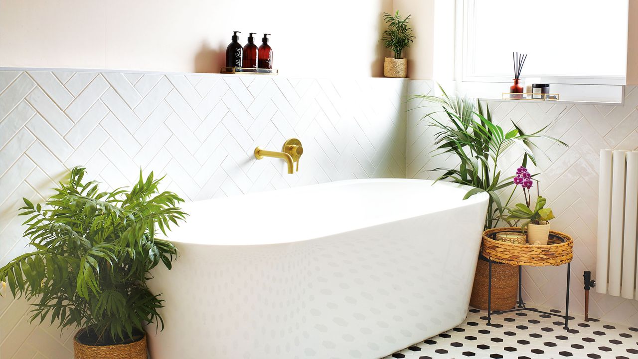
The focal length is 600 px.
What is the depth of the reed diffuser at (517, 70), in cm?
336.1
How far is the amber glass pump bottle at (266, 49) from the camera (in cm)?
304.3
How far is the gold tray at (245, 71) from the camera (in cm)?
296.2
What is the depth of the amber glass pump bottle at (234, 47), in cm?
293.4
